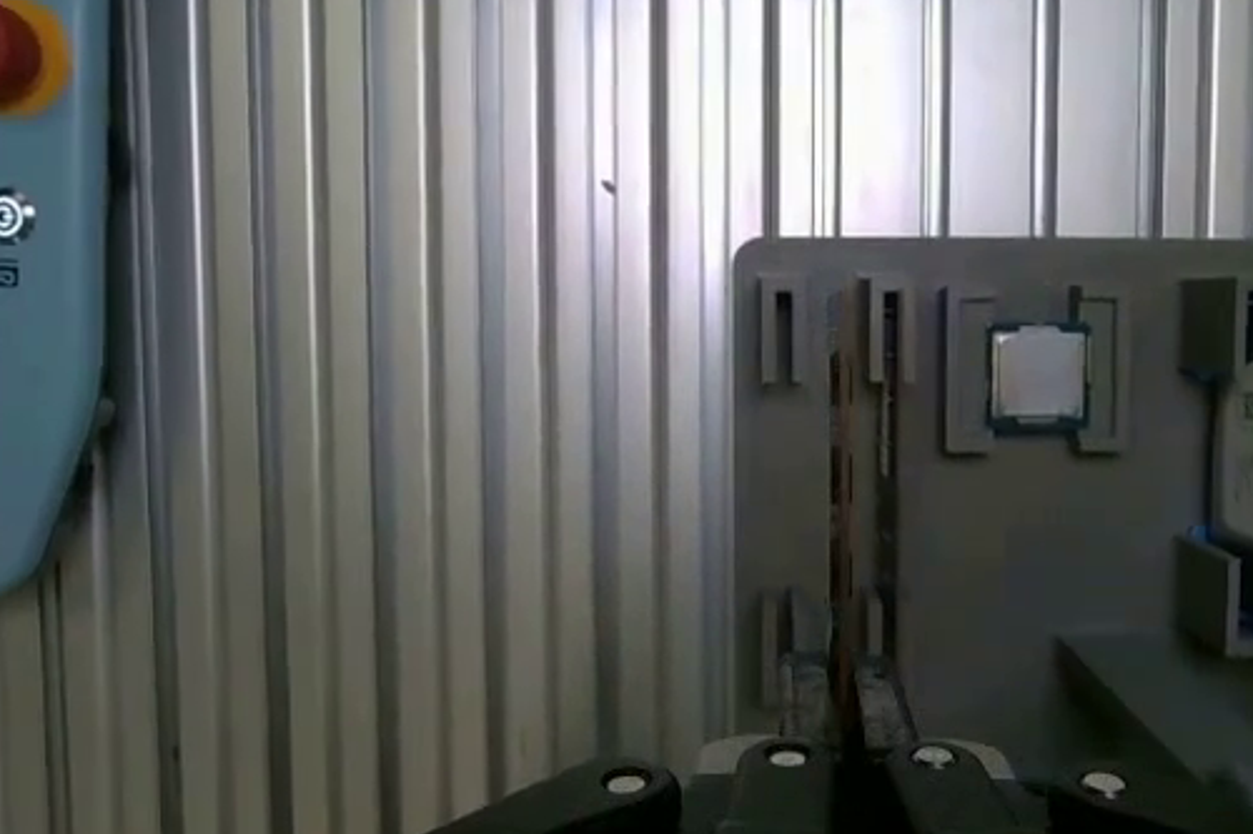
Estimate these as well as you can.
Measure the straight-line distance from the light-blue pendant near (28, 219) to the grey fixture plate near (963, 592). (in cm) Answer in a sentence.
Measured in 3D, the distance from the light-blue pendant near (28, 219) to the grey fixture plate near (963, 592) is 33.2 centimeters.

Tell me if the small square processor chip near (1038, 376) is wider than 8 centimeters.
No.

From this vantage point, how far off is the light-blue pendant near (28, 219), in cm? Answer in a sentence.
The distance from the camera to the light-blue pendant near (28, 219) is 30.8 centimeters.

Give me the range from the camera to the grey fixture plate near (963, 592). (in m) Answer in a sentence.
The distance between the lens and the grey fixture plate near (963, 592) is 0.356 meters.

